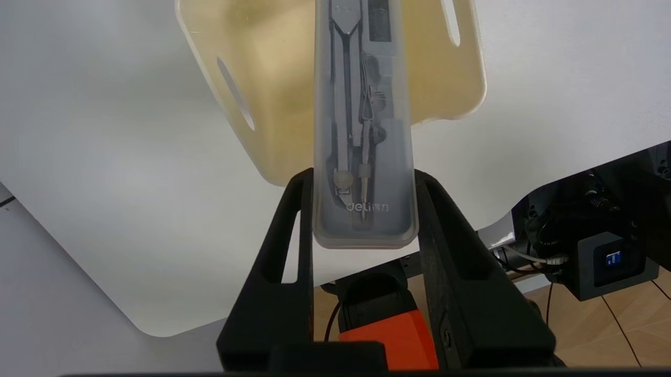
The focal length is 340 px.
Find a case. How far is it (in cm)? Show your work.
Pixel: (362, 104)
Opposite edges: (314, 124), (410, 124)
Span in pixels = 410 - 314 = 96 px
Actual span ≈ 3.3 cm
Depth = focal length * actual span / span in pixels = 340 * 3.3 / 96 = 11.7 cm
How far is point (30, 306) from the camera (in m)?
0.296
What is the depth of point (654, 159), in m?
0.389
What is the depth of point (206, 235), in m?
0.336
